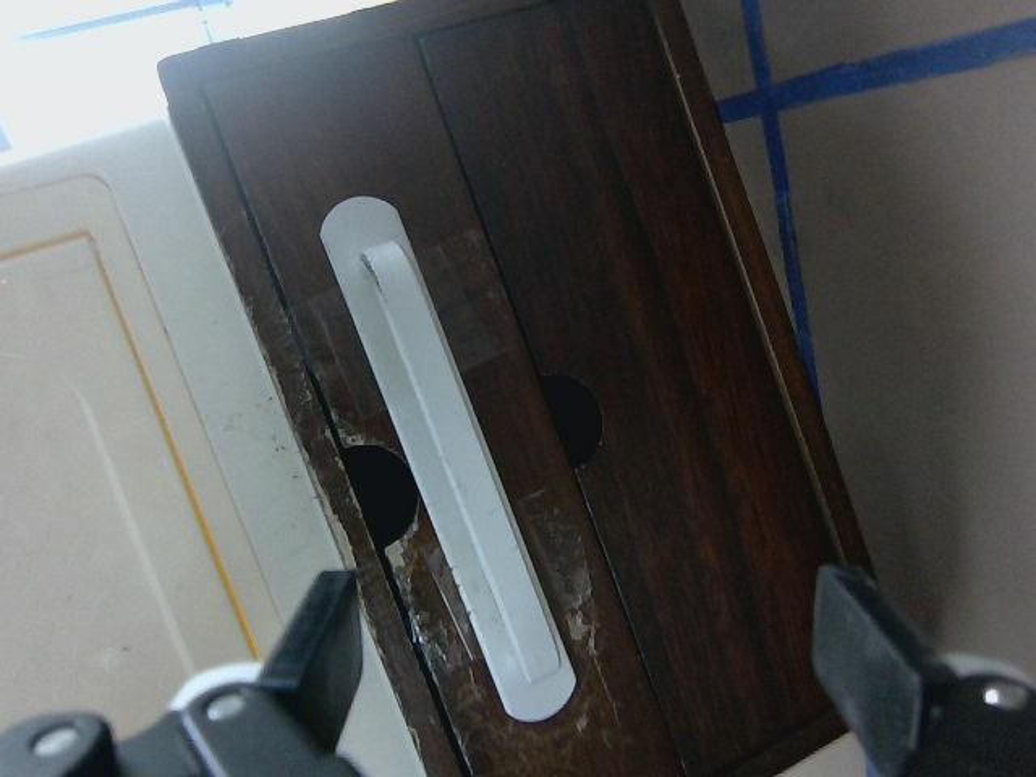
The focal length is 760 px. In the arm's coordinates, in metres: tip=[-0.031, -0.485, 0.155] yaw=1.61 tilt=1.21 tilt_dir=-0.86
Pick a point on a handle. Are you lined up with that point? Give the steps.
Handle: pixel (361, 233)
Spot straight below the gripper: right of the image
Gap right in the image ≈ -0.163 m
Gap up in the image ≈ -0.019 m
Image right, in the arm's axes = (cos(yaw), sin(yaw)) = (cos(1.61), sin(1.61)) = (-0.039, 0.999)
Image up, in the arm's axes = (-sin(yaw), cos(yaw)) = (-0.999, -0.039)
Move = gap right × image right + gap up × image up = -0.163 × (-0.039, 0.999) + (-0.019) × (-0.999, -0.039) = (0.025, -0.162) m
New position = tip + move = (-0.031, -0.485) + (0.025, -0.162) = (-0.006, -0.647) m
Distance to move = √(0.025² + (-0.162)²) = 0.164 m
Lined up (within 0.02 m)? 0.164 ≥ 0.02, so no
